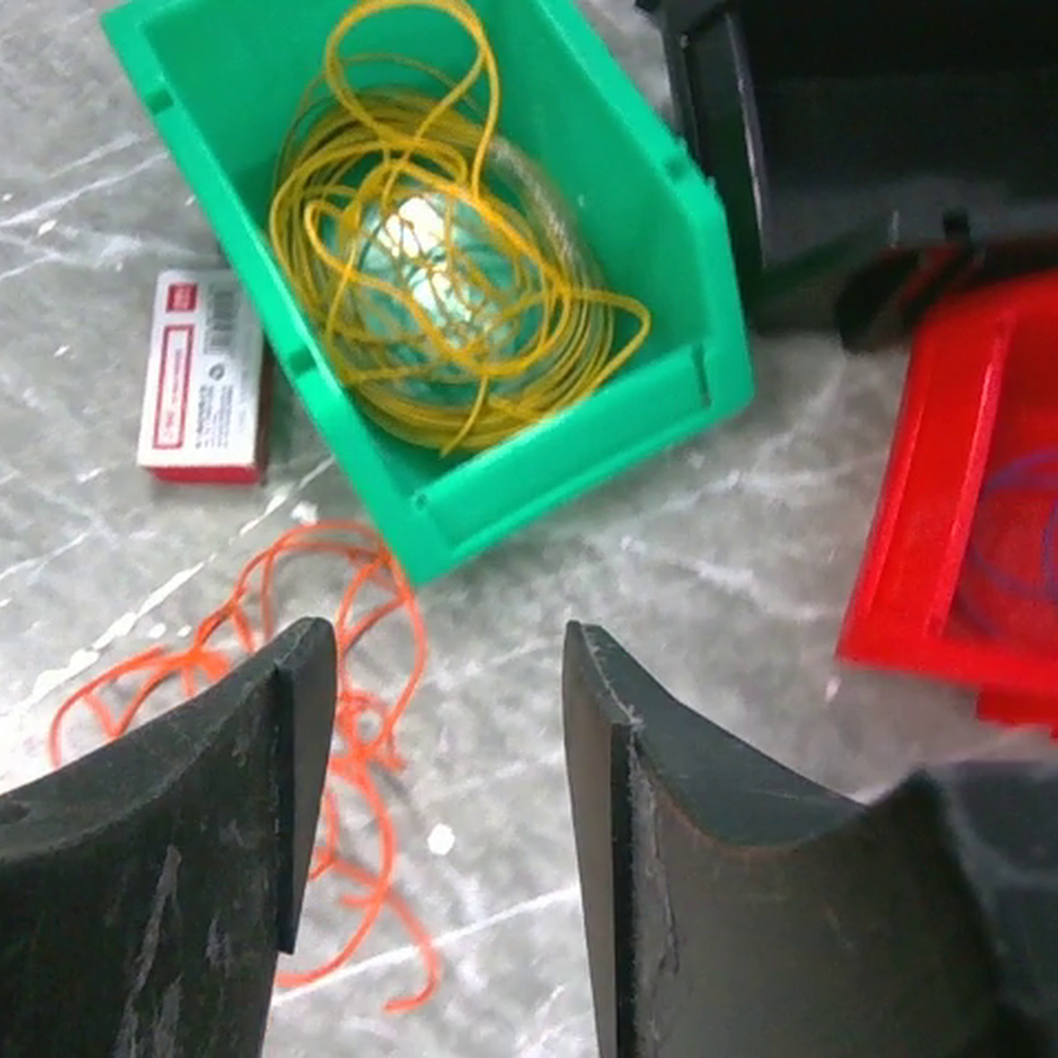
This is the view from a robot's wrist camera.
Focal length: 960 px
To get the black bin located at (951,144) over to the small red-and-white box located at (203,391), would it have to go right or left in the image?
left

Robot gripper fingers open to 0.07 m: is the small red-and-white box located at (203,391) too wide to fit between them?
No.

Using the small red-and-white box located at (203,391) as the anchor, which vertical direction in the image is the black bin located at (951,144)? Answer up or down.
up

